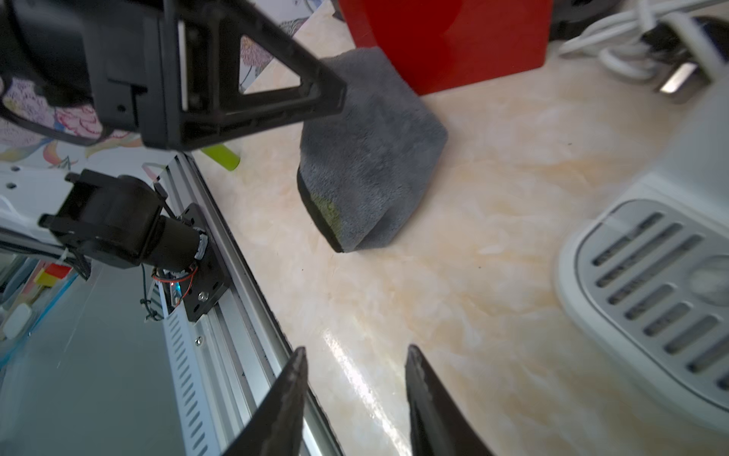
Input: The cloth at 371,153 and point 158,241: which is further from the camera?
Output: Point 158,241.
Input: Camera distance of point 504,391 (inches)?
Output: 6.6 inches.
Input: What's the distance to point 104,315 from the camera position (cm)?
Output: 43.6 centimetres.
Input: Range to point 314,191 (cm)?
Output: 19.2 centimetres.
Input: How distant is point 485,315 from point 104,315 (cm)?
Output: 58.9 centimetres.
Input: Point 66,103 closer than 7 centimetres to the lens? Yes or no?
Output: No.
